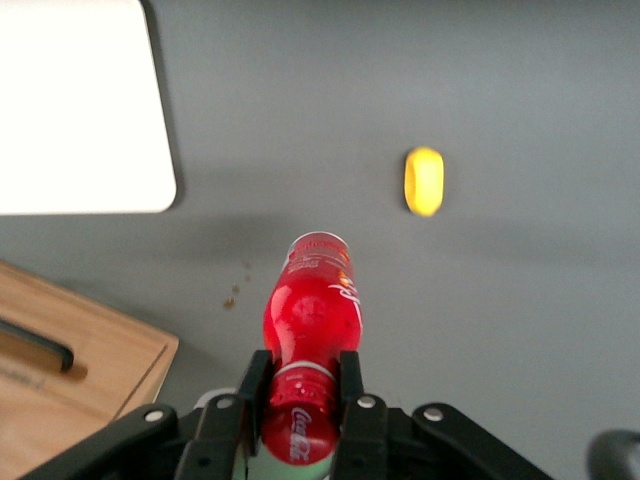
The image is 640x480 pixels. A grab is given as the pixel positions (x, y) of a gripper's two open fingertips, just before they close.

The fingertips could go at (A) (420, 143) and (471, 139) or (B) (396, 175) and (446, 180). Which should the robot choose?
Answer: B

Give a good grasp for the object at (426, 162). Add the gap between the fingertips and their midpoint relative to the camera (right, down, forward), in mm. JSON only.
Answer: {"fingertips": [[397, 181], [446, 178]], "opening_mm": 61, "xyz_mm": [120, -76, 480]}

